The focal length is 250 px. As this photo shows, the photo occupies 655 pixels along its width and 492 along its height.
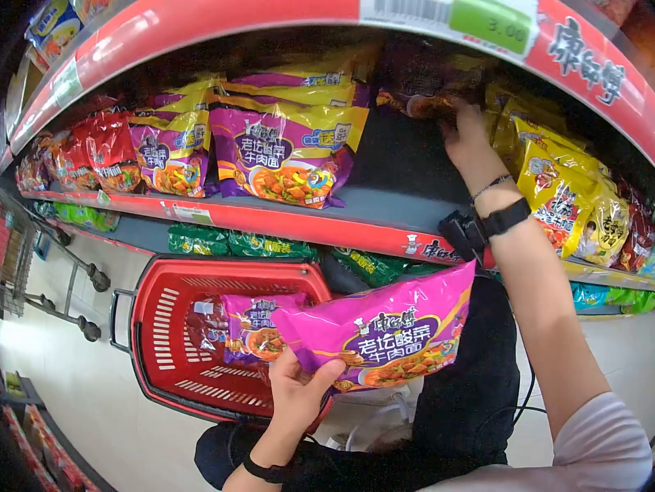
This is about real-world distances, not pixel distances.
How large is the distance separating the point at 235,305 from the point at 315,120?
0.391 meters

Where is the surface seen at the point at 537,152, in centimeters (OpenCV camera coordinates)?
(26.2, -11.9, 21.8)

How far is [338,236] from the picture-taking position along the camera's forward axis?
1.140 ft

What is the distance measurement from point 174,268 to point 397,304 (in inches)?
19.87

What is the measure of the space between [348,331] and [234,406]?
37.0cm

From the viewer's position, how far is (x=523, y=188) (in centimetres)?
25.1

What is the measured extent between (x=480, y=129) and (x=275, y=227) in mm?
303

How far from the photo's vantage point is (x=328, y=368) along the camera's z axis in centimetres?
22.2

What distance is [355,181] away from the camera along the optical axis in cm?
37.5

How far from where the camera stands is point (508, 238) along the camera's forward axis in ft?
0.736

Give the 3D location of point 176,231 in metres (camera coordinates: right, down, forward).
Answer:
(-0.369, -0.035, 0.537)

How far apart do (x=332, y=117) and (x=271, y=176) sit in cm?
10.4

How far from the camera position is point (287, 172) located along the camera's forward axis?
28.7 centimetres

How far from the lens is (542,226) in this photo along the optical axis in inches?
9.71

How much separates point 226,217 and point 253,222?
4.8cm

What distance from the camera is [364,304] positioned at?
20.5 centimetres

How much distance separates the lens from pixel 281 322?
21.6 centimetres

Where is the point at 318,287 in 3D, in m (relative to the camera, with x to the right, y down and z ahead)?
(-0.016, 0.074, 0.445)
